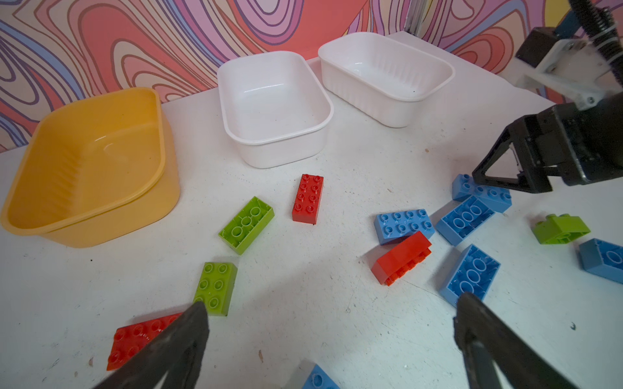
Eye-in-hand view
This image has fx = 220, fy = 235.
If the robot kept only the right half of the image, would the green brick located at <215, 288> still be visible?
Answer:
No
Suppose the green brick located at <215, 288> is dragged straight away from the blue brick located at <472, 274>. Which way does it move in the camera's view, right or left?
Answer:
Left
